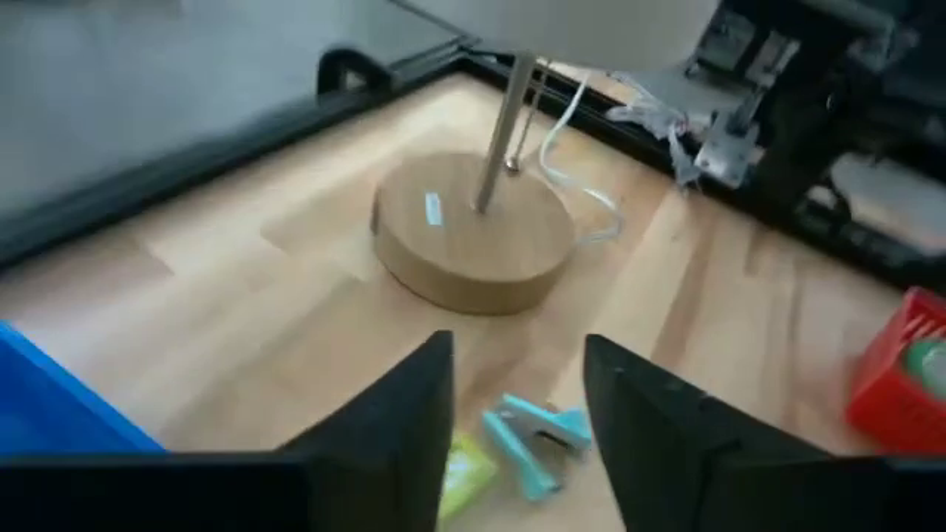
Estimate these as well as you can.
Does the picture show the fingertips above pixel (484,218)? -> No.
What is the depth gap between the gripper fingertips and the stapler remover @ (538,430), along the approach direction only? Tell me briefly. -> Something like 14.1 centimeters.
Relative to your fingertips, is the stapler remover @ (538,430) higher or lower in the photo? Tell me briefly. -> In the photo, the stapler remover @ (538,430) appears lower than the fingertips.
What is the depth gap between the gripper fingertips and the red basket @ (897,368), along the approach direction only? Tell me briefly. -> Something like 17.6 centimeters.
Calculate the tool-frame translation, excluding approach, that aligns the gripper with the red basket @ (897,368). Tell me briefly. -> Shift 26.6 centimeters to the right and 11.1 centimeters down.
